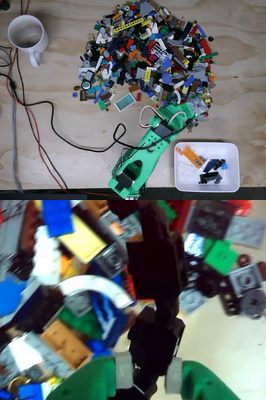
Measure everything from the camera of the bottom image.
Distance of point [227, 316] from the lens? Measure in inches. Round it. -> ~8 inches
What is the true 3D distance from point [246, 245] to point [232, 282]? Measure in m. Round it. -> ~0.03 metres
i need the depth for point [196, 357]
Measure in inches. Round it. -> ~8 inches
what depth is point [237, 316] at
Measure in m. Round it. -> ~0.21 metres
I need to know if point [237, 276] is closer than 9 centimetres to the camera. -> no
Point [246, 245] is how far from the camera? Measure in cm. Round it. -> ~20 centimetres
